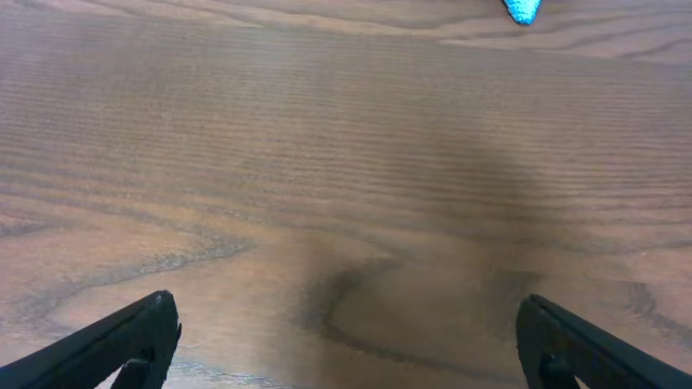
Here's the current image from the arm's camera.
tool-frame move to the blue cloth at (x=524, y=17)	Right 14.6 centimetres; up 8.3 centimetres; forward 24.5 centimetres
